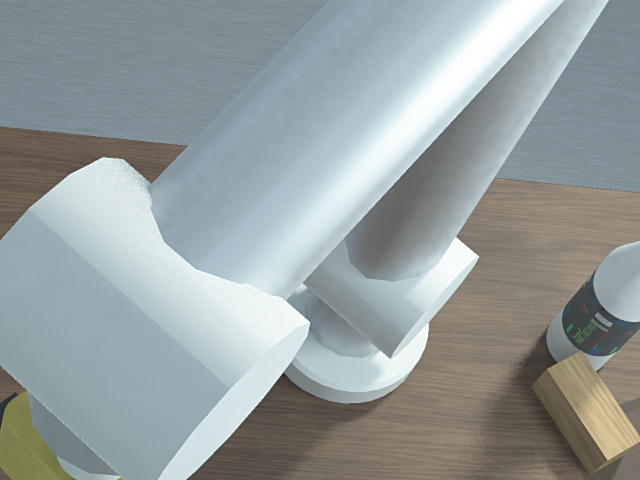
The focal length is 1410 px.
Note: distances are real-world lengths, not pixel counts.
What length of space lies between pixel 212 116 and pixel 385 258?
126.5 cm

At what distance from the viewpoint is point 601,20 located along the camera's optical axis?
2.514 meters

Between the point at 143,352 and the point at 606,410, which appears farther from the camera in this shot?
the point at 606,410

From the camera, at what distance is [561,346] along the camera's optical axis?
4.065ft

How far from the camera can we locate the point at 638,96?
245.2 centimetres

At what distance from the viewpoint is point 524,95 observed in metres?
0.852

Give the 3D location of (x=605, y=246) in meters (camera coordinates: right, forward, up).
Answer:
(0.269, 1.324, -0.006)

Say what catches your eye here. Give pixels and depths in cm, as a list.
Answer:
- block (586, 412): 119.3 cm

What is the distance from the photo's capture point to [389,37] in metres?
0.621

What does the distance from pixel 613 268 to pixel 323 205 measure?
574mm

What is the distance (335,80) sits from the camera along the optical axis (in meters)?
0.616

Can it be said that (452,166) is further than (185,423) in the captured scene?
Yes

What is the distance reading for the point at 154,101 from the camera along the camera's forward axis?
2249 millimetres

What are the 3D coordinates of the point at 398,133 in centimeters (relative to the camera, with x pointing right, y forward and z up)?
(3.5, 62.6, 4.7)

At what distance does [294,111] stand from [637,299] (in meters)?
0.590

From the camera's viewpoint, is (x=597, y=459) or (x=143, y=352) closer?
(x=143, y=352)

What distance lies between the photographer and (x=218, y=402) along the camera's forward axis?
57.1 cm

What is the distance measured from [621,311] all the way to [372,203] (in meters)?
0.556
